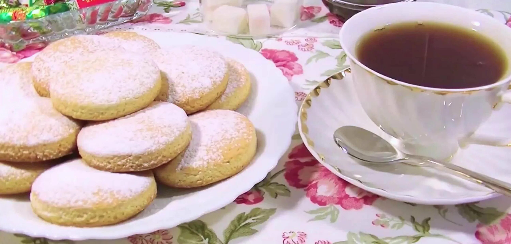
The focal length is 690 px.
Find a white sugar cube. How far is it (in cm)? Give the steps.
Position in the image: (229, 20)
Endpoints: (211, 18), (247, 21)
Span in pixels = √((247 - 211)² + (21 - 18)²) = 36 px
Physical span ≈ 2.6 cm
Depth = focal length · physical span / span in pixels = 690 · 2.6 / 36 = 49.8 cm
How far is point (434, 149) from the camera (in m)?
0.35
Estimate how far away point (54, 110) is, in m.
0.34
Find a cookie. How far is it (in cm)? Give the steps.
Position in the image: (90, 194)
Endpoints: (30, 196), (156, 193)
Span in pixels = √((156 - 30)² + (196 - 193)²) = 126 px
Physical span ≈ 5.6 cm
Depth = focal length · physical span / span in pixels = 690 · 5.6 / 126 = 30.7 cm
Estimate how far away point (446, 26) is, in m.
0.37
